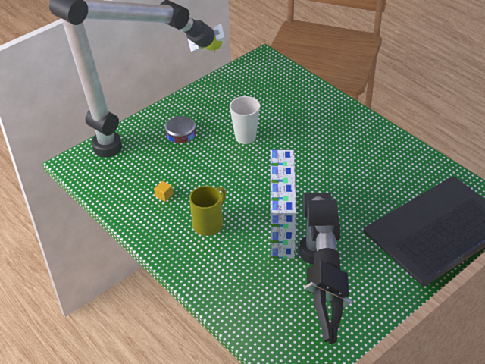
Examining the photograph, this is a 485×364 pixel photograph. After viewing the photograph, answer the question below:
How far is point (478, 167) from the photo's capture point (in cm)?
331.9

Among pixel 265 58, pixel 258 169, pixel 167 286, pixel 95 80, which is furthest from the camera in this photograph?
pixel 265 58

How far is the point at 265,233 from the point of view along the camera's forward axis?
73.92 inches

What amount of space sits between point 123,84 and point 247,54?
0.401 m

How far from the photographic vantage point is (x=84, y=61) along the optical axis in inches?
73.22

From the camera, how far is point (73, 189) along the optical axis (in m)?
2.000

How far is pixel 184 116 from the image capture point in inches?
84.52

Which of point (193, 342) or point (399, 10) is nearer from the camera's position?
point (193, 342)

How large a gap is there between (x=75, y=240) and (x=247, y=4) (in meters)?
2.142

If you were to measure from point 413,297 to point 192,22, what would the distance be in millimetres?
963

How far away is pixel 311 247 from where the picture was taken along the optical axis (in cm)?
178.1

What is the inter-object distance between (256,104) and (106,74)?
52.9 cm

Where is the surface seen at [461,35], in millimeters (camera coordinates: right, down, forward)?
(1158, -774, 4030)

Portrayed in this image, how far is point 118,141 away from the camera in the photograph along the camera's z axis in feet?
6.824

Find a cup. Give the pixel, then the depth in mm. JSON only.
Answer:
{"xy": [245, 118], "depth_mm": 2032}

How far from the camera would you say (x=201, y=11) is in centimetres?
245.5

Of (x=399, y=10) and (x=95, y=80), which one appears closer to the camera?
(x=95, y=80)

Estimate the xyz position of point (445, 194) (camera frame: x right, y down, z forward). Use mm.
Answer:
(515, 32, 1939)

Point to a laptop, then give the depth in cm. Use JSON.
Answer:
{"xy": [433, 230], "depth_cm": 185.2}
